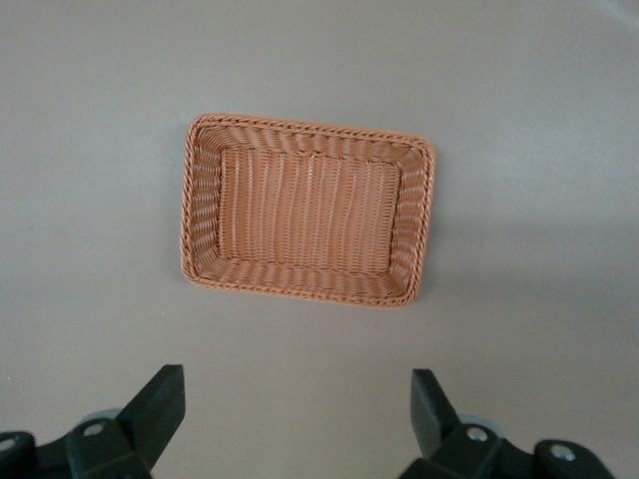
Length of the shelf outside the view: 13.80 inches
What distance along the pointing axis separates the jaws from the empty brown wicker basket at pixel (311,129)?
Around 380 millimetres.
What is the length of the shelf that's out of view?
13.80 inches
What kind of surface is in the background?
A plain, smooth grey surface
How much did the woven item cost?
The photo doesn't show what it cost, so I can't tell.
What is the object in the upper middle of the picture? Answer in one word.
Basket
